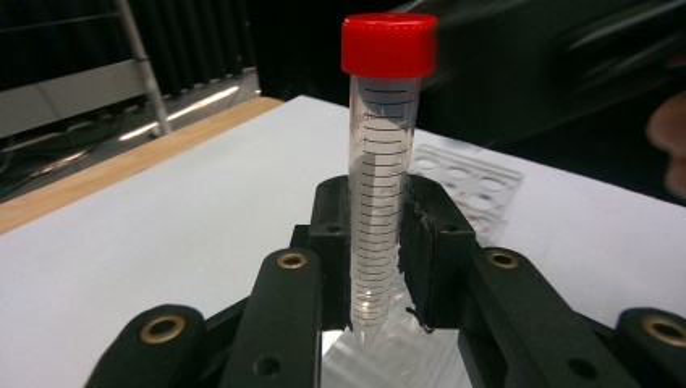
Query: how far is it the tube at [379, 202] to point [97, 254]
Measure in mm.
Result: 294 millimetres.
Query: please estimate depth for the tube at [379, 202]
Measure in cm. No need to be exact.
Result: 8 centimetres.
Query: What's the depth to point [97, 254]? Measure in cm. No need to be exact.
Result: 29 centimetres.
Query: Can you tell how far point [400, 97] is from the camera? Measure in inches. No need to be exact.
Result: 3 inches.
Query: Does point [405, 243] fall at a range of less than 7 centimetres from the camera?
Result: Nope.
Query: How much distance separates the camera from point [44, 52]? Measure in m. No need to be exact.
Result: 1.51 metres.
